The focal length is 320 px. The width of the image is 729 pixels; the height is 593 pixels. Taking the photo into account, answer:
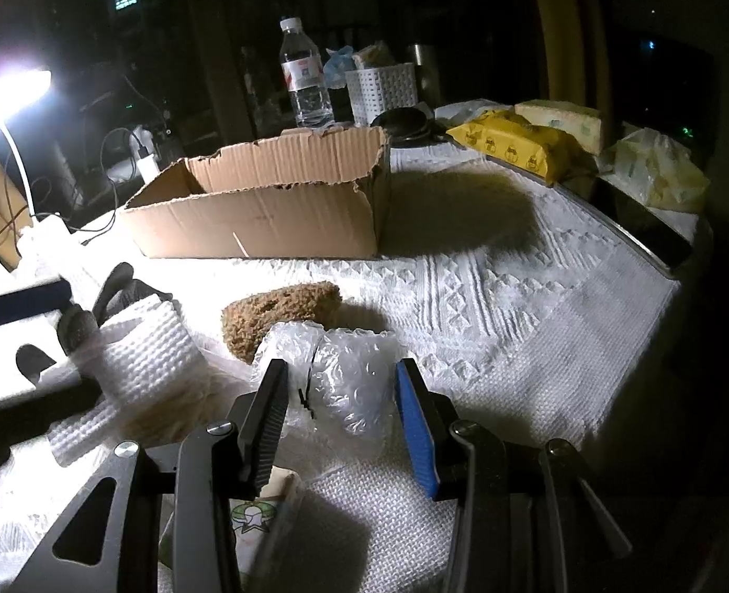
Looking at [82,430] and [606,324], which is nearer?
[82,430]

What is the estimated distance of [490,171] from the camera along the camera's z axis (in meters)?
0.333

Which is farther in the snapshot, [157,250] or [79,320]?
[157,250]

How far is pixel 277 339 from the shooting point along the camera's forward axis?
13.8 cm

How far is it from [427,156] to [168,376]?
1.248 ft

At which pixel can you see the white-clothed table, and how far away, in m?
[528,294], 0.194 m

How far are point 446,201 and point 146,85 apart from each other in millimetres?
565

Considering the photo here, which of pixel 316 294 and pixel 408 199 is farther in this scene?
pixel 408 199

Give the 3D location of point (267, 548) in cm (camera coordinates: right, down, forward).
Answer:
(-3.5, 9.9, 9.3)

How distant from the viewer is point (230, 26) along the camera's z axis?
1.283 ft

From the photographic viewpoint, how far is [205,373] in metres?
0.153

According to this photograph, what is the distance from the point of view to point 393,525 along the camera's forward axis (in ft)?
0.360

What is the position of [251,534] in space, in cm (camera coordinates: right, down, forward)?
(-4.0, 9.0, 9.1)

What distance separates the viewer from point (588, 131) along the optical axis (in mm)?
282

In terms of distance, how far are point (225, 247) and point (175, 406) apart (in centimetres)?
15.9

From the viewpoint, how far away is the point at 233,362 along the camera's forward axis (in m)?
0.185

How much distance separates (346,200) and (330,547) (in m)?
0.191

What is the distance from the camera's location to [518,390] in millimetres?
148
